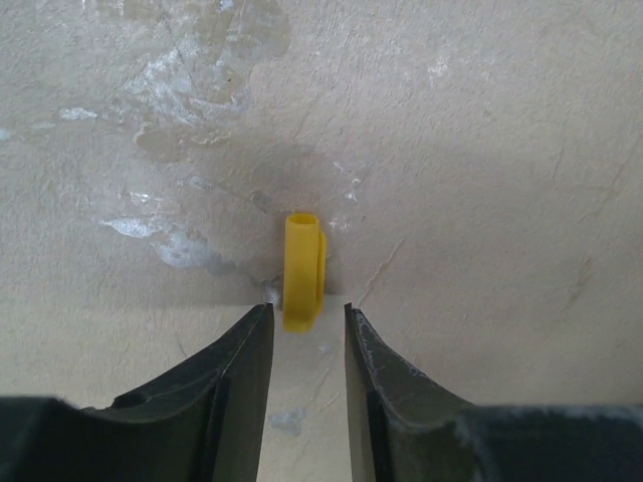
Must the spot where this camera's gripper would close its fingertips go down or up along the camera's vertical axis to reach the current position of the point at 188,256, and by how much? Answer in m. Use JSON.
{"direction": "up", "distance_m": 0.020}

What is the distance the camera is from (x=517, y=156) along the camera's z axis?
147 millimetres

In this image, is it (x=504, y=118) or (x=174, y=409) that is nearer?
(x=174, y=409)

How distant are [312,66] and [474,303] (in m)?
0.111

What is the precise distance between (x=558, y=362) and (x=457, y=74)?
0.468 ft

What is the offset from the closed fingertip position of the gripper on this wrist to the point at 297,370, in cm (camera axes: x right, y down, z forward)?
(-0.5, 2.7, 2.6)

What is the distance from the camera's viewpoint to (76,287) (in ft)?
0.472

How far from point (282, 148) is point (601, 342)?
17.2 centimetres

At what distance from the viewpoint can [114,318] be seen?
15.1 cm

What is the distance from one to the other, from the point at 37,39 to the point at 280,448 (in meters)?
0.175

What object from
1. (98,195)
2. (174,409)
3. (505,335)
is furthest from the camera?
(505,335)

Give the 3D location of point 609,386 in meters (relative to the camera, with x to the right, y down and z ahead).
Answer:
(0.144, 0.073, 0.210)

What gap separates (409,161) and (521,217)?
5.2 cm

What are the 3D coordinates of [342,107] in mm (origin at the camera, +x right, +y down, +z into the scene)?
(6, -40, 132)

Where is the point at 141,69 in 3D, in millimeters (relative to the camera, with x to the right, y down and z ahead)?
(-49, -47, 119)

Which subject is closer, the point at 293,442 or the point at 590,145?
the point at 590,145

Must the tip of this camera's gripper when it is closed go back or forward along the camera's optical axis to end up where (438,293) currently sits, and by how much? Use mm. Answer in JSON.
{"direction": "forward", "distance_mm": 20}

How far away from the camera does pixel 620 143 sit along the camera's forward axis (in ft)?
0.497

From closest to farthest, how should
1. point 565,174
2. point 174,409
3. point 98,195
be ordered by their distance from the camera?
1. point 174,409
2. point 98,195
3. point 565,174

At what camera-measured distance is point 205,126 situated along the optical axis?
0.420 ft

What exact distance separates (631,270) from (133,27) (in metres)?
0.204

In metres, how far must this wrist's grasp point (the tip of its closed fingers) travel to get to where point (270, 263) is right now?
0.022

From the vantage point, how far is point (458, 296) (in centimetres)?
17.1

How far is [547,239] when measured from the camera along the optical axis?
0.165 meters

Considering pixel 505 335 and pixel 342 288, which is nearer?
pixel 342 288

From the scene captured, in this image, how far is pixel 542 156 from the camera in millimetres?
149

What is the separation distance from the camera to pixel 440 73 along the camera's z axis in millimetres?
131
